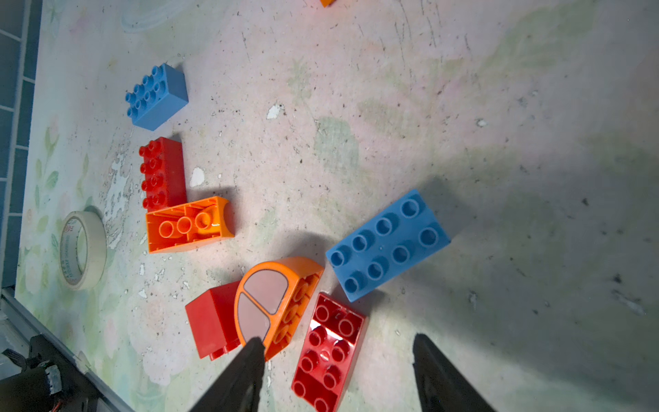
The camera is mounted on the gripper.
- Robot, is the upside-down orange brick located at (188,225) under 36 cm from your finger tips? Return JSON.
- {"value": true}
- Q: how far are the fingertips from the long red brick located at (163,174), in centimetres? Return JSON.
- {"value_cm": 21.8}
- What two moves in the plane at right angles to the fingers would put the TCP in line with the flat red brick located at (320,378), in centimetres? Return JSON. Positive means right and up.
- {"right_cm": -0.8, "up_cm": -6.0}
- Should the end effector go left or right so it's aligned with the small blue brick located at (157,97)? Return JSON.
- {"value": "left"}
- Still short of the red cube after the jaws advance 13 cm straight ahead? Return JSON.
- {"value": false}
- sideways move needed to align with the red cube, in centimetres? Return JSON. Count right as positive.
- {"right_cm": -8.9}
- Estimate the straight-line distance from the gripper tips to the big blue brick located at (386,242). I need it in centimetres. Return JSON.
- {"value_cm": 5.5}
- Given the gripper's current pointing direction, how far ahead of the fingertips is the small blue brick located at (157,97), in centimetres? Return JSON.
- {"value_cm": 18.5}
